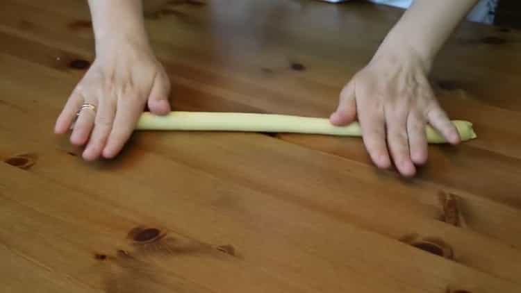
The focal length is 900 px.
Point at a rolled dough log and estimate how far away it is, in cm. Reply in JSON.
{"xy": [271, 125], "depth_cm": 126.2}
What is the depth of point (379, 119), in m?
1.267
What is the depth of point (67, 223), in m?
1.114
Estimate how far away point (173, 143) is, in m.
1.254
